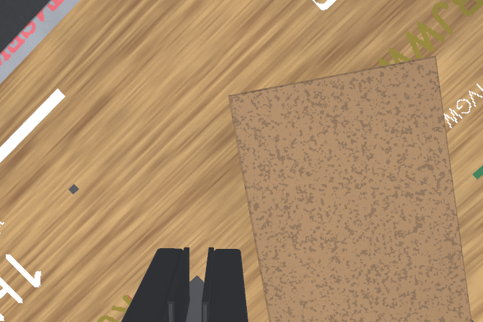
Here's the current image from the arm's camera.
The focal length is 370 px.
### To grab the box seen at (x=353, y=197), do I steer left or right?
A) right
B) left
A

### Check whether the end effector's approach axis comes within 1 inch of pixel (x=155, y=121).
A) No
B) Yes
A

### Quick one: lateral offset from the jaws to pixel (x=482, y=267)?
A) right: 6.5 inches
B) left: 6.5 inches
A

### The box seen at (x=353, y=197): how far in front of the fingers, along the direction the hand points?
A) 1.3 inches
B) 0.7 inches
B

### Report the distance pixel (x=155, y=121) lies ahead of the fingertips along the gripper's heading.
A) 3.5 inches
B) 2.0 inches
A

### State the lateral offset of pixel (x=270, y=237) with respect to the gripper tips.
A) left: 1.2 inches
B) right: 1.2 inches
B

